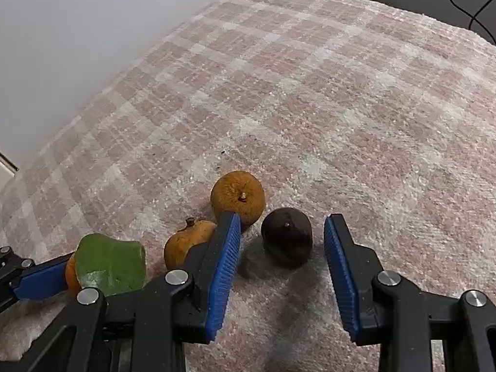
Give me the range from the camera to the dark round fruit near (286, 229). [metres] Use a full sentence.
Measured from the camera, the dark round fruit near (286, 229) is 0.116 m away.
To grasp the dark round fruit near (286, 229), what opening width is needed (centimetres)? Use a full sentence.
The width across the dark round fruit near (286, 229) works out to 2.0 cm.
